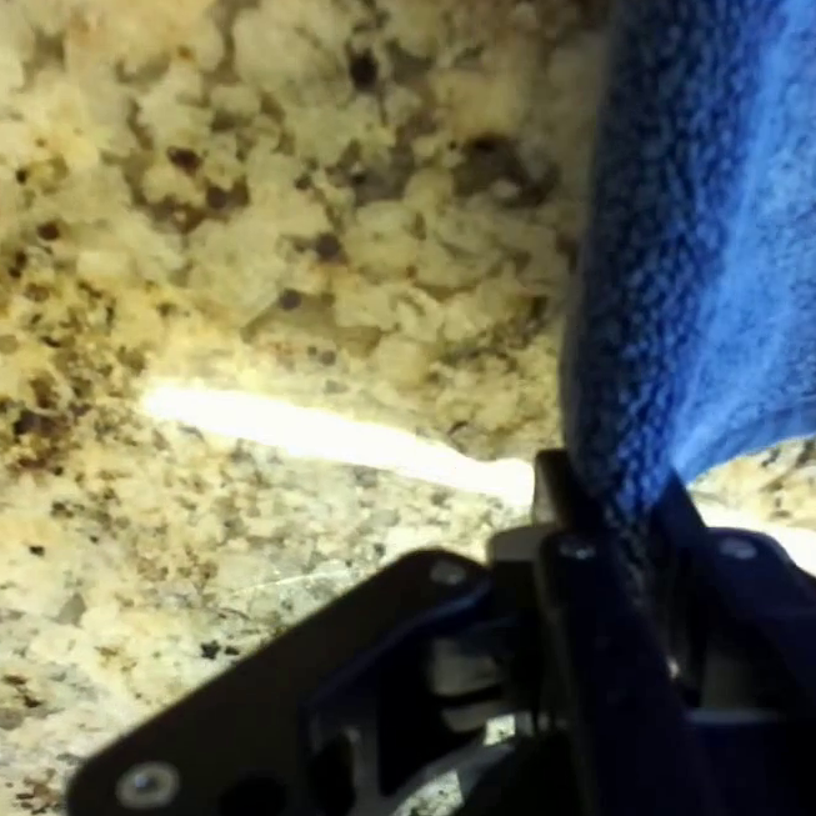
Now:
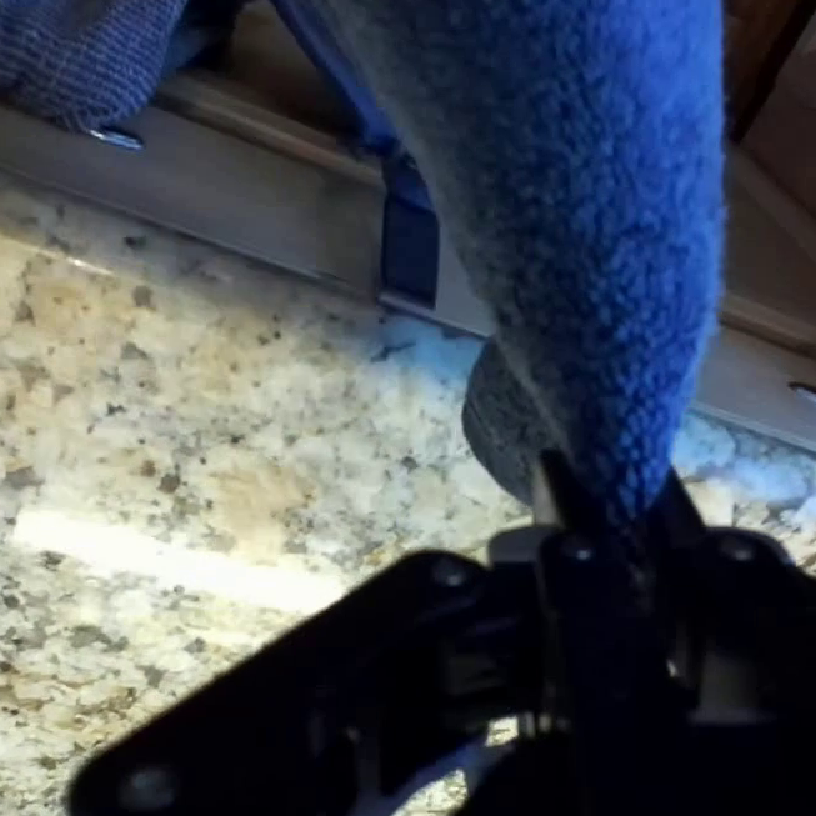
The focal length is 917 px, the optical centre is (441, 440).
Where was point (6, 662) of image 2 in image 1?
[329, 238]
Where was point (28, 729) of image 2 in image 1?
[343, 399]
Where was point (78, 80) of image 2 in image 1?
out of view
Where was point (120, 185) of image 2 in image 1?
out of view
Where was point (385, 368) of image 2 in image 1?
out of view
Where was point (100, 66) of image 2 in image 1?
out of view
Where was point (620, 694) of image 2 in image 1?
on the gripper
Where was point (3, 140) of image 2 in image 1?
out of view
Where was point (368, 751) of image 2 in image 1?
on the gripper
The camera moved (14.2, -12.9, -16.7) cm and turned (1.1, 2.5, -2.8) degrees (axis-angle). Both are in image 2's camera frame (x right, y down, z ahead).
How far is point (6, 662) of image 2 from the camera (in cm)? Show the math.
Same point in image 1: (329, 238)
Lens distortion: small
Corrected for the turn = (329, 238) rotated by (-1.1, -2.5, 2.8) degrees = (298, 249)
Parallax in y = 249 − 662 = -413 px
Pixels from centre = 249 − 440 = -191 px
Depth = (focal length × move down − pixels from centre × move ahead) / parallax = (917 × (-12.9) − (-191) × (-16.7)) / (-413) = (-11829.3 − 3189.7) / (-413) = -15019 / (-413) = 36.4 cm
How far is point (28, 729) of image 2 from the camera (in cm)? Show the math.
Same point in image 1: (343, 399)
Lens distortion: small
Corrected for the turn = (343, 399) rotated by (-1.1, -2.5, 2.8) degrees = (304, 411)
Parallax in y = 411 − 729 = -318 px
Pixels from centre = 411 − 440 = -29 px
Depth = (focal length × move down − pixels from centre × move ahead) / parallax = (917 × (-12.9) − (-29) × (-16.7)) / (-318) = (-11829.3 − 484.3) / (-318) = -12313.6 / (-318) = 38.7 cm
